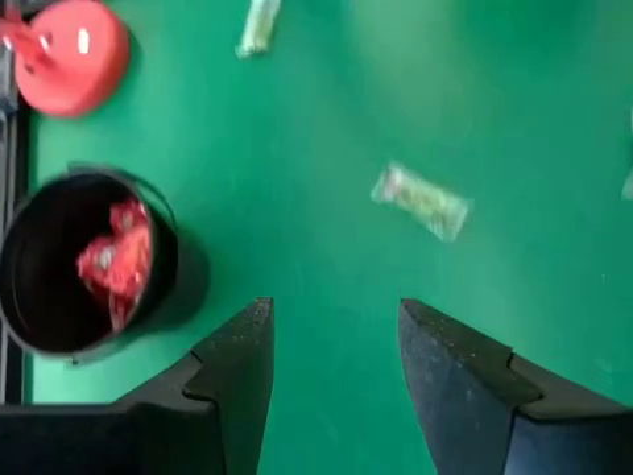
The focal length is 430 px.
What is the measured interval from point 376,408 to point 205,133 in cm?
31.3

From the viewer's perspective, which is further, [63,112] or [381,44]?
[63,112]

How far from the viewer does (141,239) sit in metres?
0.361

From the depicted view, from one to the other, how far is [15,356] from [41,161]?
0.225m

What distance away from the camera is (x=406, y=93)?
400 millimetres

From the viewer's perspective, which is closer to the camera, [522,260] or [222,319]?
[522,260]

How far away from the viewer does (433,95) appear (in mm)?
394

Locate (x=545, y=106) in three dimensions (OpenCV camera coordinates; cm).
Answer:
(19.3, -11.1, 36.8)

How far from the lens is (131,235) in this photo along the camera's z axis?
365 millimetres

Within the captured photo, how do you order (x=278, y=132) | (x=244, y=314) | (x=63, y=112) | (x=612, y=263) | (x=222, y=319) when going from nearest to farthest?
(x=244, y=314)
(x=612, y=263)
(x=222, y=319)
(x=278, y=132)
(x=63, y=112)

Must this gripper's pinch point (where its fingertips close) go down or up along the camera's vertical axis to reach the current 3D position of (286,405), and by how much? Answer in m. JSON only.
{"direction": "down", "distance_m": 0.124}

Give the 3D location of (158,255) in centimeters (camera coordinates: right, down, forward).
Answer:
(-11.3, 1.3, 30.1)

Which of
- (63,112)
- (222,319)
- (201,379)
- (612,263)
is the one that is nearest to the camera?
(201,379)

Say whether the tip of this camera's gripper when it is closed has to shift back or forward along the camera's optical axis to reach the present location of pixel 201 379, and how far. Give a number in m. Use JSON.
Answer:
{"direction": "back", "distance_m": 0.046}

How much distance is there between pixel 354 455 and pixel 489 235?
0.209 meters

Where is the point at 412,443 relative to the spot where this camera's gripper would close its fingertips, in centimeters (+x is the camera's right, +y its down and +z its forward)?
(6.9, 14.1, 22.4)

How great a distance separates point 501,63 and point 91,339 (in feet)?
1.403

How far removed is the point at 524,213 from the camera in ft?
1.154

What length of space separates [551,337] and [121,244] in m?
0.355

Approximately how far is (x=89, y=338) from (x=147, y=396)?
0.342 metres

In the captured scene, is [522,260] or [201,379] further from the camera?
[522,260]

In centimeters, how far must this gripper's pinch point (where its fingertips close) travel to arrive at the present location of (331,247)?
27.5

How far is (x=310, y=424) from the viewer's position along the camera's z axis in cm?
35.4

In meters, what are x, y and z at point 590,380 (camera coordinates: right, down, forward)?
(0.199, 0.104, 0.315)

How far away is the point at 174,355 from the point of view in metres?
0.398

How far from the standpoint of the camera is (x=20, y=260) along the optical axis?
341 millimetres

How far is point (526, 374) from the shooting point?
68 millimetres
